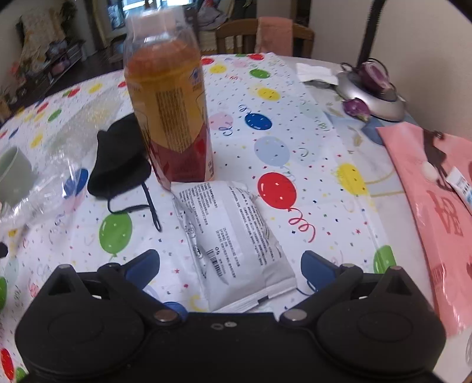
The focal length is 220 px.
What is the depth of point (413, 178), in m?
0.229
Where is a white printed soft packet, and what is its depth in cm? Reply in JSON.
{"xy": [243, 266], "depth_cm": 15.6}
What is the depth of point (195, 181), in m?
0.223
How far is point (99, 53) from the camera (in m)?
2.980
